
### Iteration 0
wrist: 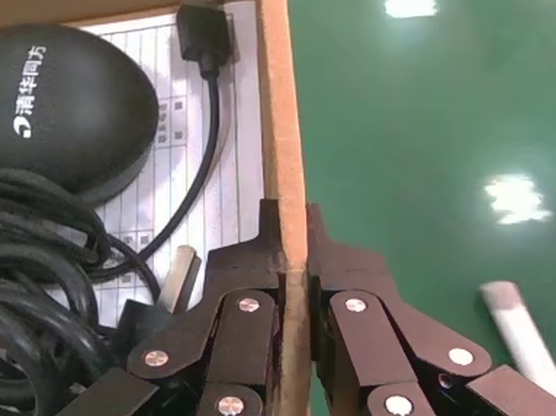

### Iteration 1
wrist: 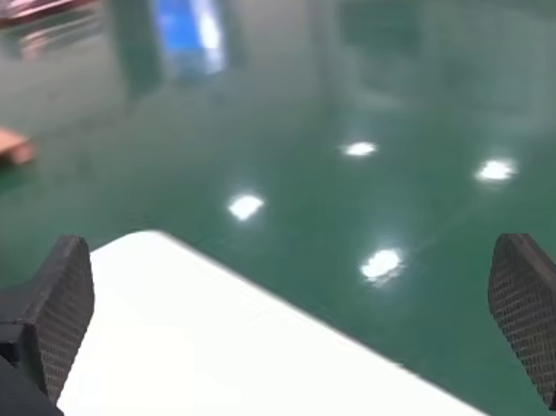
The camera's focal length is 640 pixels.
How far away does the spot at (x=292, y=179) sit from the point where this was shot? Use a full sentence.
By my estimate, the spot at (x=292, y=179) is 283.5 cm from the camera.
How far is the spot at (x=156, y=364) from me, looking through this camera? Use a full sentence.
The spot at (x=156, y=364) appears at a camera distance of 73.3 cm.
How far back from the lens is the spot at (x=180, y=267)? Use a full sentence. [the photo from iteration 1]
Looking through the camera, the spot at (x=180, y=267) is about 93.0 cm away.
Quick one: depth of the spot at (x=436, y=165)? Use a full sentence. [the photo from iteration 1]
Looking through the camera, the spot at (x=436, y=165) is about 268.2 cm away.
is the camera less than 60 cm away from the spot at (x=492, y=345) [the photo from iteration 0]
No
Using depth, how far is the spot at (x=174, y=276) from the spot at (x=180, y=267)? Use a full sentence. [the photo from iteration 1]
A string stretched from the spot at (x=174, y=276) to the spot at (x=180, y=267) would measure 2.9 cm.
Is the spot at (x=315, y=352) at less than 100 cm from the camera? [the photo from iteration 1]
Yes
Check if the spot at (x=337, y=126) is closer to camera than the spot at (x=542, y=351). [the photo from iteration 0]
No
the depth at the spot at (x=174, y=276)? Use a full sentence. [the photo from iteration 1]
From where the picture was taken, the spot at (x=174, y=276) is about 90.3 cm away.
